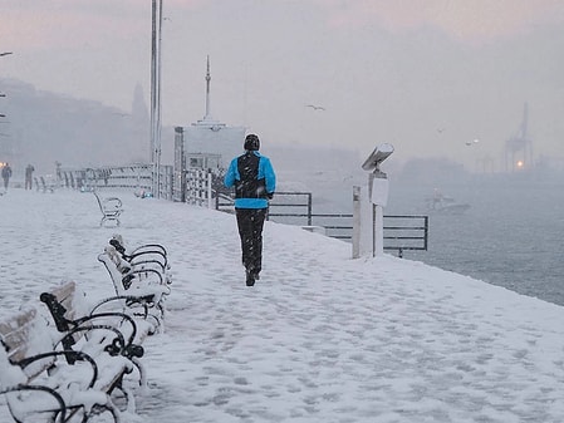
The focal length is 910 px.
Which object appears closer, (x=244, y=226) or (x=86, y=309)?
(x=86, y=309)

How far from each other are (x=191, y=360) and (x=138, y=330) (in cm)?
101

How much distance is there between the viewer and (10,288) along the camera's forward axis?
12100 millimetres

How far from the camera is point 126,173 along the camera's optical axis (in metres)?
56.5

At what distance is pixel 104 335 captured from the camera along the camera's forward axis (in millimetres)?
6208

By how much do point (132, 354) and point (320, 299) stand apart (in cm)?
579

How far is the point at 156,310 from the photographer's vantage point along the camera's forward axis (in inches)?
351

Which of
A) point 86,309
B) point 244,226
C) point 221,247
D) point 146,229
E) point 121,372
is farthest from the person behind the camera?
point 146,229

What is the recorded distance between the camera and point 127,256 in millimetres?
10426

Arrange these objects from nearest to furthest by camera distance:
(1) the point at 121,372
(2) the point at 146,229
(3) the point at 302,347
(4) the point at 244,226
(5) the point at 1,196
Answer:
(1) the point at 121,372
(3) the point at 302,347
(4) the point at 244,226
(2) the point at 146,229
(5) the point at 1,196

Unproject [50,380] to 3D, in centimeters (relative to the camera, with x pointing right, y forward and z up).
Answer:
(-133, 521, -97)

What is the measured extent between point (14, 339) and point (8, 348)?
15cm

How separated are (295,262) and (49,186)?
44.9 meters

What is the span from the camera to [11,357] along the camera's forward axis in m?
4.81

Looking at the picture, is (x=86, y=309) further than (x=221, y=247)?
No

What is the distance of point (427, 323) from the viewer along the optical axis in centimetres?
990

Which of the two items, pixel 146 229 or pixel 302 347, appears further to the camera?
pixel 146 229

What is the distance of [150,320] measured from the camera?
28.5 feet

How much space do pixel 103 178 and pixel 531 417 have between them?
53782 mm

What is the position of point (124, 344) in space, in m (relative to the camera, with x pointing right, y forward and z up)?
(-1.06, 6.12, -0.90)

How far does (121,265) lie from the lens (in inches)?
359

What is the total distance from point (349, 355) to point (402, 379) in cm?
95

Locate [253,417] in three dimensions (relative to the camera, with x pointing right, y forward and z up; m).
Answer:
(-0.19, 6.07, -1.37)
